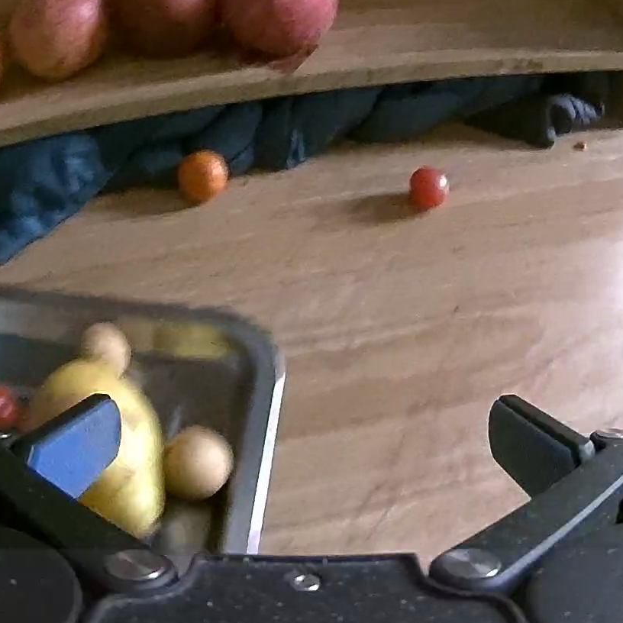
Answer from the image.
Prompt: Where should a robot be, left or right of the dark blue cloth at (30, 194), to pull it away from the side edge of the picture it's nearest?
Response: Right

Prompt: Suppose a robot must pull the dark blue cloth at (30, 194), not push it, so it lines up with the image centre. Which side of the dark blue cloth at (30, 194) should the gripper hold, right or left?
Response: Right

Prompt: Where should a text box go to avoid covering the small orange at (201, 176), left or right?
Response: Right

